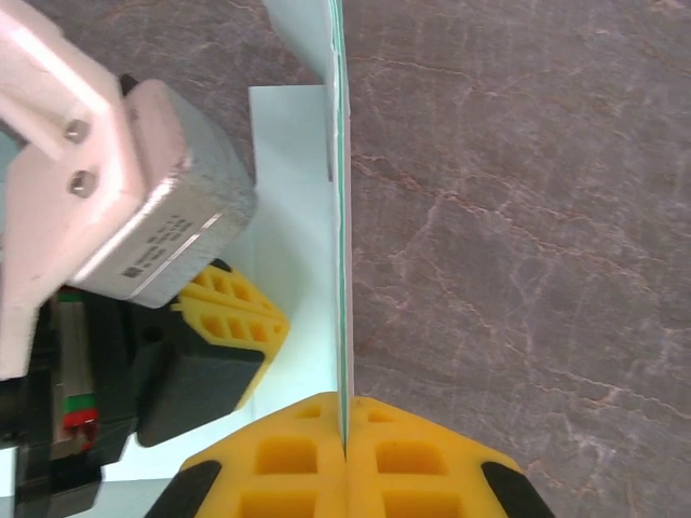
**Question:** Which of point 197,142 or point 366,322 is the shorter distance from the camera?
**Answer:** point 197,142

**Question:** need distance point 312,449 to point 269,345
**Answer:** 102 millimeters

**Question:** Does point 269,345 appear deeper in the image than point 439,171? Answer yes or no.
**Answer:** no

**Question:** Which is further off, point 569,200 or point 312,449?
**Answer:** point 569,200

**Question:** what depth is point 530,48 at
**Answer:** 225 millimeters

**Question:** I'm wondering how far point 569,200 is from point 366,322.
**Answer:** 127 millimeters

